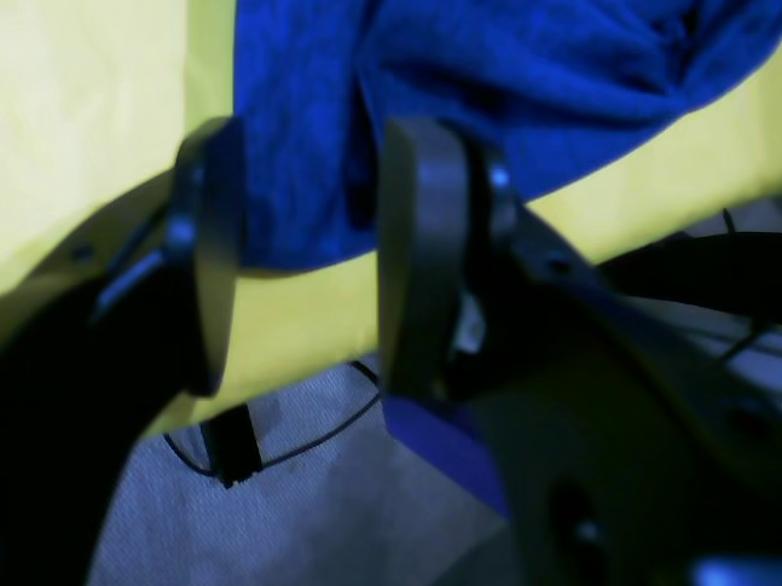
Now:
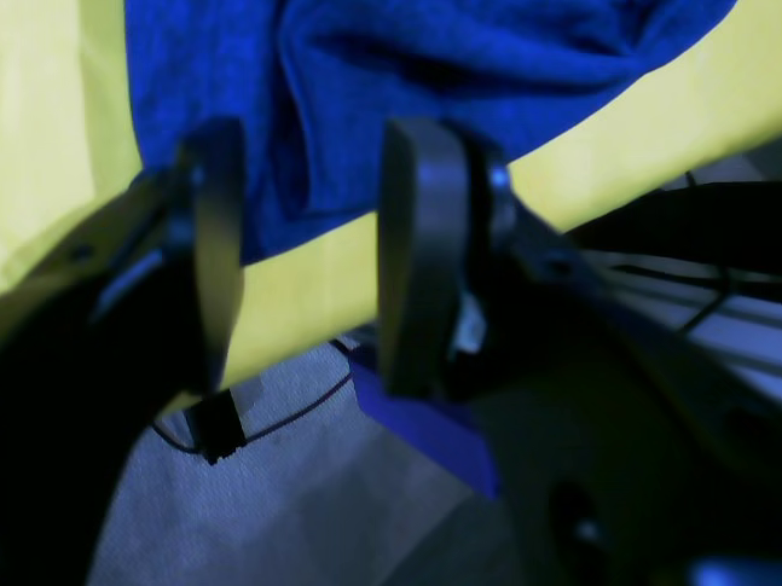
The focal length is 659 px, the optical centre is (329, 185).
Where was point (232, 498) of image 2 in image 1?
[245, 524]
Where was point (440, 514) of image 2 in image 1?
[452, 554]
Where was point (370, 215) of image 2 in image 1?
hidden
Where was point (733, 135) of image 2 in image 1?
[769, 176]
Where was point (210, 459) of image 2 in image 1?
[226, 483]
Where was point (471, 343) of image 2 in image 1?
on the gripper
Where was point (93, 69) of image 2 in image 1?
[195, 82]
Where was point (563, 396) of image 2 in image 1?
on the gripper
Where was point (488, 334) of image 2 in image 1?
on the gripper
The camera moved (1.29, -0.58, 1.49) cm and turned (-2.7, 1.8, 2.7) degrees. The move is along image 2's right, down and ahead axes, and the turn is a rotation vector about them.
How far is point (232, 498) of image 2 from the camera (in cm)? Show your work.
Same point in image 1: (245, 524)
Lens distortion: small
Without the rotation = (245, 524) rotated by (2.7, -1.8, -2.7) degrees = (241, 491)
Shift in x = 241 - 232 = 9 px, too small to triangulate
Depth by eye ≈ 107.4 cm
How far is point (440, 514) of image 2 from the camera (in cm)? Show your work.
Same point in image 1: (452, 554)
Lens distortion: small
Without the rotation = (452, 554) rotated by (2.7, -1.8, -2.7) degrees = (444, 507)
Shift in y = 507 - 514 = -7 px, too small to triangulate
Depth by eye ≈ 131.2 cm
